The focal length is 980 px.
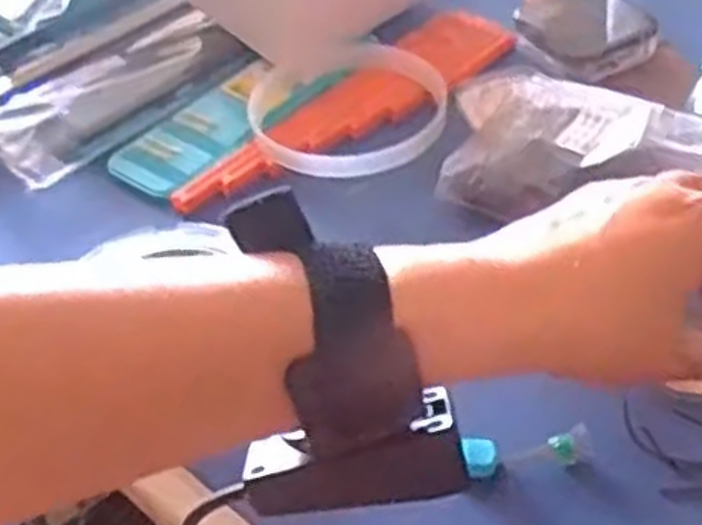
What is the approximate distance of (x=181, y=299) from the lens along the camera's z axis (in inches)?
10.46

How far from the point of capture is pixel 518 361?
11.62 inches

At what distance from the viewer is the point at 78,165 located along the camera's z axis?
0.573 meters

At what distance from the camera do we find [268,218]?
286 millimetres

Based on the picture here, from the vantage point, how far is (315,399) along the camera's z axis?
274 mm

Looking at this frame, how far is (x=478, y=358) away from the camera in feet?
0.952

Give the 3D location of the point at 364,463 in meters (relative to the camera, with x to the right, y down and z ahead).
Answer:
(0.005, 0.065, 0.314)

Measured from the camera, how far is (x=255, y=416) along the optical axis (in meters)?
0.286

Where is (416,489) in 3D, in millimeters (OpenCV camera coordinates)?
(22, 76, 320)

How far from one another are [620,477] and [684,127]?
17.9cm

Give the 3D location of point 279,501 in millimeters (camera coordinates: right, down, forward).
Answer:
(-23, 79, 320)

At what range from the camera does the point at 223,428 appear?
0.285m

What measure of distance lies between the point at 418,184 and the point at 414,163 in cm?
1.3

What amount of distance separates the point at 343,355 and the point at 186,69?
40.2 centimetres

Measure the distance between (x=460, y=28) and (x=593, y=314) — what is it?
359 mm

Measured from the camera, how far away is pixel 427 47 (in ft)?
1.994

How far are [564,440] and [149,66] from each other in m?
0.372
